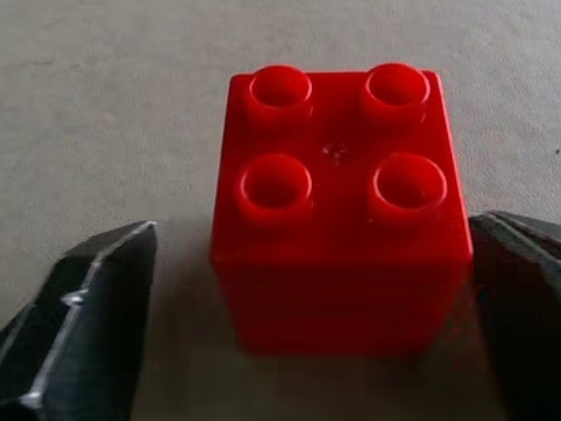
**Question:** Depth reading at the red cube at (342, 240)? No need to be exact.
**Answer:** 3 inches.

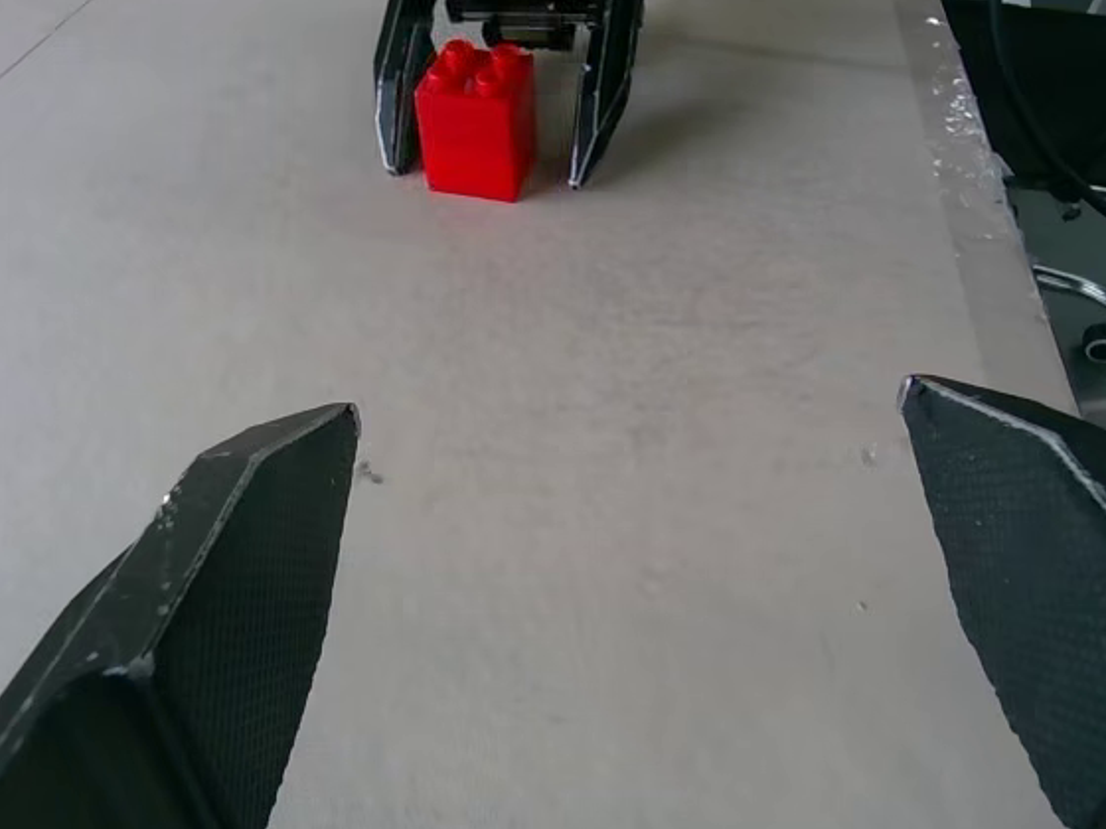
**Question:** Depth reading at the red cube at (474, 93)? No need to be exact.
**Answer:** 9 inches.

